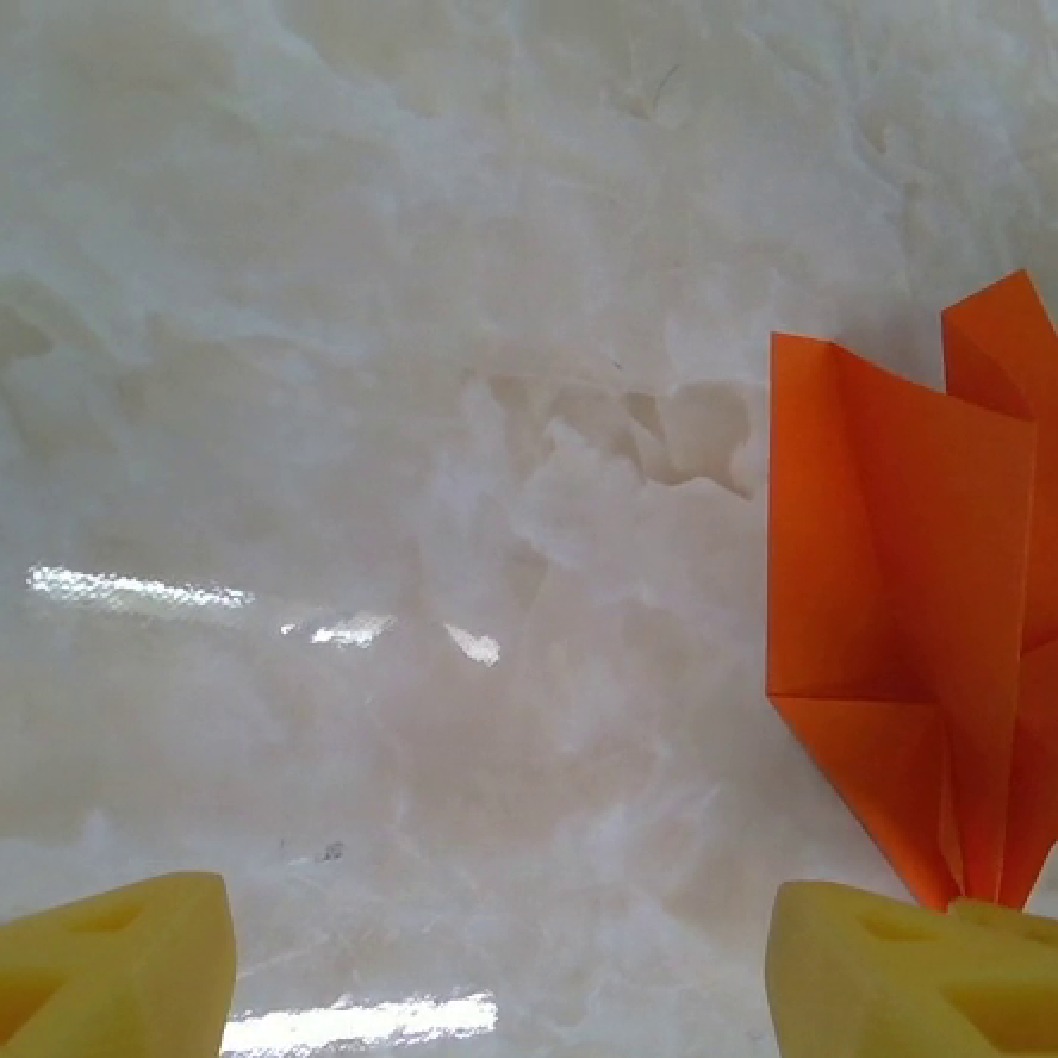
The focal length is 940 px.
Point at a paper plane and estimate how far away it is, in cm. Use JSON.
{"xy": [940, 596], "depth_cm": 25.1}
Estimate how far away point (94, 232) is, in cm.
16.0
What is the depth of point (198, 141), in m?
0.17
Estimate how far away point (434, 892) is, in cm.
19.9
